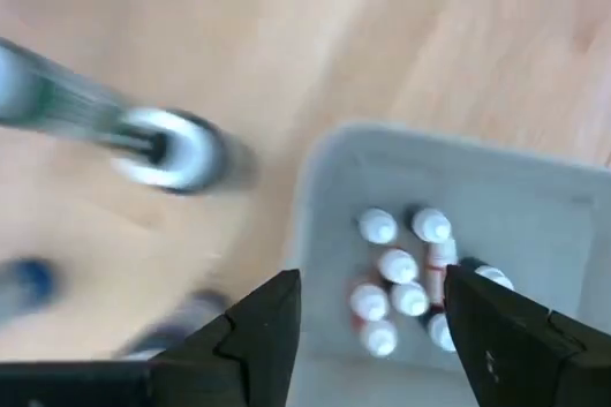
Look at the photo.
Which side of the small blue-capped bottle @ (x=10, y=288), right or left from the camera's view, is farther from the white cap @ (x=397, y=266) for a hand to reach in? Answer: Left
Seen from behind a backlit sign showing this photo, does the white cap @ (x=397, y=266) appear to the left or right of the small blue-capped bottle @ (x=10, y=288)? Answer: Left
